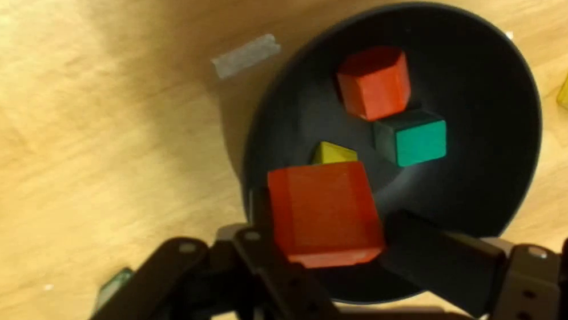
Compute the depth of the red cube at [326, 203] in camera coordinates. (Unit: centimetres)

Estimated at 15.6 cm.

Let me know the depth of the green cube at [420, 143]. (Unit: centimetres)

That's 25.2 cm.

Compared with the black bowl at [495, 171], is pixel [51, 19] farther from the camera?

No.

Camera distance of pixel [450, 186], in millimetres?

288 mm, roughly.

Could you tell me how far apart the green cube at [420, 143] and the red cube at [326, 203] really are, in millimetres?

About 118 mm, straight-line.

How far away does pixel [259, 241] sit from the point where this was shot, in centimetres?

Somewhere near 12.0 cm.

